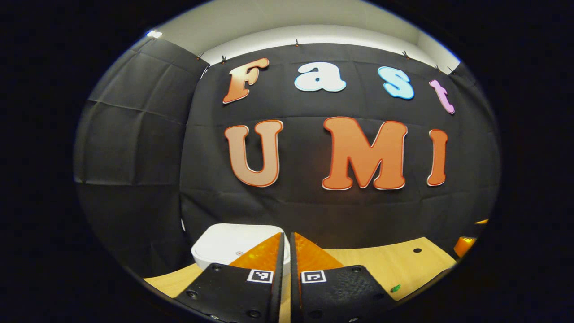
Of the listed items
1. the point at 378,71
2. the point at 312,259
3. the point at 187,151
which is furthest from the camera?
the point at 187,151

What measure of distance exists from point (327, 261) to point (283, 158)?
0.545 m

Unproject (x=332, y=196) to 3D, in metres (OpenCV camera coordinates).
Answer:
(0.193, 0.161, 0.575)

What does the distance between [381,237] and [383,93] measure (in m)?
0.804

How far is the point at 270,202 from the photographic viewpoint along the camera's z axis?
26.24 inches

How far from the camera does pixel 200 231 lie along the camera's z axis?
0.695 meters

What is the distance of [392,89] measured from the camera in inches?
18.23

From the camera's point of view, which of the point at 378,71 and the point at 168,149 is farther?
the point at 168,149

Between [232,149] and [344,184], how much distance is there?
0.571 metres

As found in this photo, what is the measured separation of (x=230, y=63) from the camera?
784 millimetres

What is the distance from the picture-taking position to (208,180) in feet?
2.343

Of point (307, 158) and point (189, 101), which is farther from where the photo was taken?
point (189, 101)

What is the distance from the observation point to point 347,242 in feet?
1.929

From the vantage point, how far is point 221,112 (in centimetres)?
73.6

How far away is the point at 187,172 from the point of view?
70.3 centimetres

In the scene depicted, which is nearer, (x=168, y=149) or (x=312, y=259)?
(x=312, y=259)

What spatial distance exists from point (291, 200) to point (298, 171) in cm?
15.6

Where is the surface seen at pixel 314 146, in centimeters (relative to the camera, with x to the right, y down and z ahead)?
(11.2, -7.9, 57.7)

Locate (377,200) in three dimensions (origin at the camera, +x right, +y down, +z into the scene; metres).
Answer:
(0.396, 0.182, 0.516)

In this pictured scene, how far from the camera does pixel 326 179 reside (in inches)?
22.47

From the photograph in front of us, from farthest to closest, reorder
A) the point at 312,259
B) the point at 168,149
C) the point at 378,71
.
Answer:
the point at 168,149, the point at 378,71, the point at 312,259

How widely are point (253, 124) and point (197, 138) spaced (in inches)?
14.58

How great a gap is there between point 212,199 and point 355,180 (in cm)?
74.4
